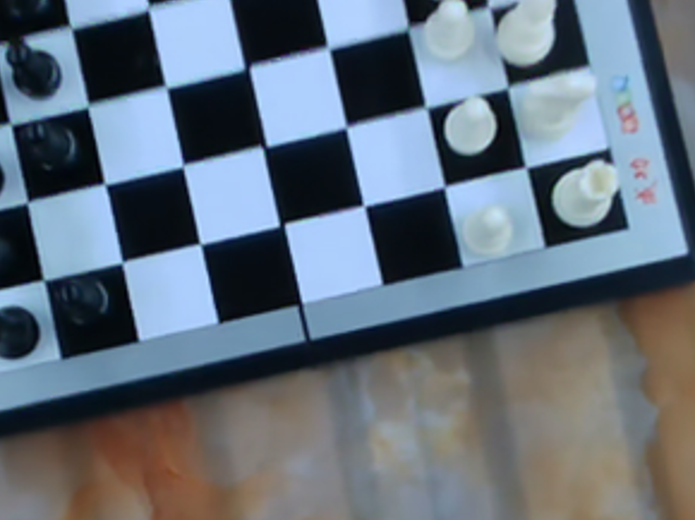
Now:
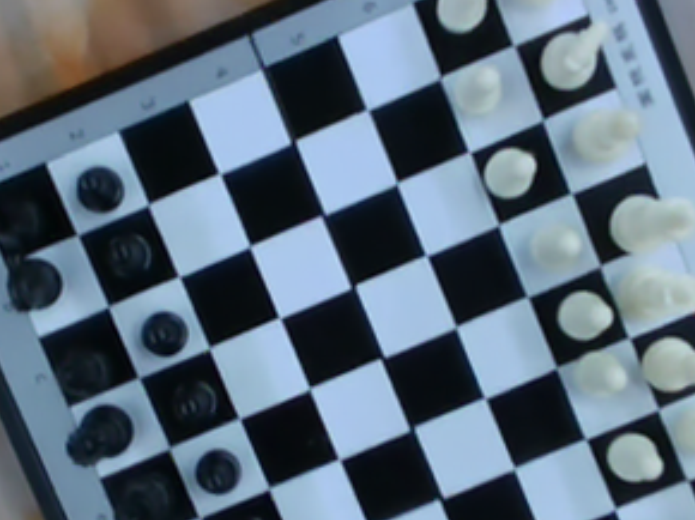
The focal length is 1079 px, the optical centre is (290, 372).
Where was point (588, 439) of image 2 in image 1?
[428, 108]
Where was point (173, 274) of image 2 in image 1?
out of view
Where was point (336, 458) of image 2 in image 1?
[163, 85]
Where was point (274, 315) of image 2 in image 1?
out of view
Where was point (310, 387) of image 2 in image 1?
[149, 5]
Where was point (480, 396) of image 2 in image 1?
[324, 44]
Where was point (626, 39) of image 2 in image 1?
out of view
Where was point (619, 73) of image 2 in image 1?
out of view
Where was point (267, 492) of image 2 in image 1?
[85, 108]
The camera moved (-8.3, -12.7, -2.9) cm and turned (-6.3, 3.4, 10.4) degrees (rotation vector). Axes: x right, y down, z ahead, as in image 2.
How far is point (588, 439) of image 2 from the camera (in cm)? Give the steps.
Match in image 1: (428, 108)
Lens distortion: small
Without the rotation = (428, 108) rotated by (6.3, -3.4, -10.4) degrees = (305, -35)
Parallax in y = -35 - 439 = -474 px
Pixels from centre = -35 - 372 = -407 px
Depth = (focal length * move down - pixels from centre * move ahead) / parallax = (1079 * (-12.7) - (-407) * (-2.9)) / (-474) = (-13703.3 - 1180.3) / (-474) = -14883.6 / (-474) = 31.4 cm
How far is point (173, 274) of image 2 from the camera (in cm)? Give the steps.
Match in image 1: out of view, so can't triangulate
Estimated depth ≈ 31.1 cm
